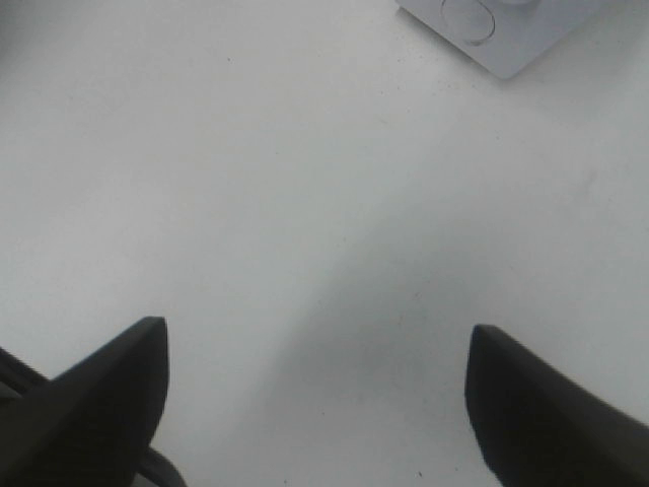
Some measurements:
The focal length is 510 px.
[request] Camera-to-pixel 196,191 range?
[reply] ~32.2 cm
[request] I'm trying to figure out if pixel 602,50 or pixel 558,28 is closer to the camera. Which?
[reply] pixel 558,28
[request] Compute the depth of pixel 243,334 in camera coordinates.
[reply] ~31.3 cm
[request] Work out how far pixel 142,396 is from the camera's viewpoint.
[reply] ~11.1 cm
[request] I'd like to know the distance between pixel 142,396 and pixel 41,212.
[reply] ~24.3 cm
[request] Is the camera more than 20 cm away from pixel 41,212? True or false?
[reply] true
